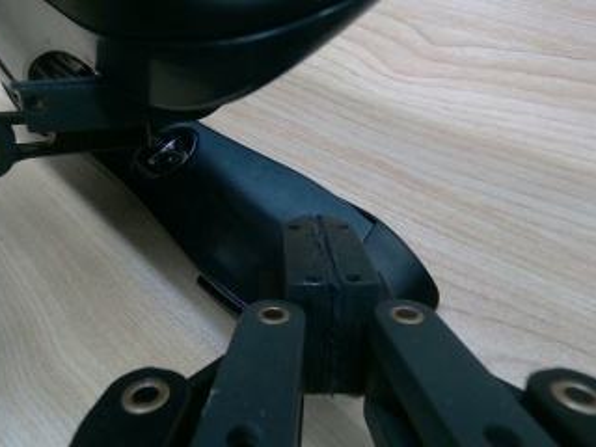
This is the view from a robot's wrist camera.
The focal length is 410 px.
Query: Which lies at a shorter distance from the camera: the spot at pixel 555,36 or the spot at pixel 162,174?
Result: The spot at pixel 162,174
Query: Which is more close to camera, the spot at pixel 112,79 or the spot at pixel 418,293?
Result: The spot at pixel 112,79
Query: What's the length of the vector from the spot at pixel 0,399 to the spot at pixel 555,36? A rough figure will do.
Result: 25 cm
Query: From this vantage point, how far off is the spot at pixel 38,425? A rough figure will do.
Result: 12 cm
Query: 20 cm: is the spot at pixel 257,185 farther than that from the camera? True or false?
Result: False
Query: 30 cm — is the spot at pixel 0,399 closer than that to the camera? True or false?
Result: True
